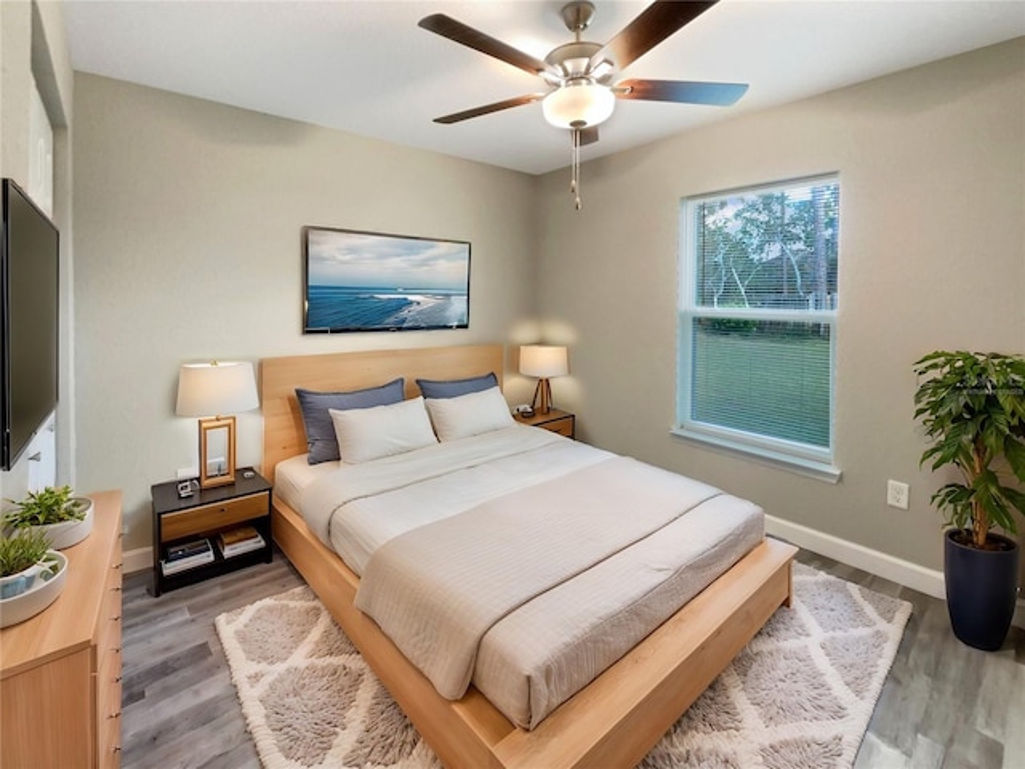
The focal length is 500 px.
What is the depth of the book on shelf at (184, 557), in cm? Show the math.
Opposite edges: (160, 564), (213, 548)
Physical span ≈ 28.9 cm
Apparent span = √((213 - 160)² + (564 - 548)²) = 55 px
Depth = focal length × physical span / apparent span = 500 × 28.9 / 55 = 262.7 cm
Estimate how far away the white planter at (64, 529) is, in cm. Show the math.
Opposite edges: (46, 539), (94, 507)
Physical span ≈ 18.0 cm
Apparent span = √((94 - 46)² + (539 - 507)²) = 58 px
Depth = focal length × physical span / apparent span = 500 × 18.0 / 58 = 155.2 cm
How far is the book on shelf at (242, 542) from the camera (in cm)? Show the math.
Opposite edges: (219, 548), (262, 536)
Physical span ≈ 24.9 cm
Apparent span = √((262 - 219)² + (548 - 536)²) = 45 px
Depth = focal length × physical span / apparent span = 500 × 24.9 / 45 = 276.7 cm
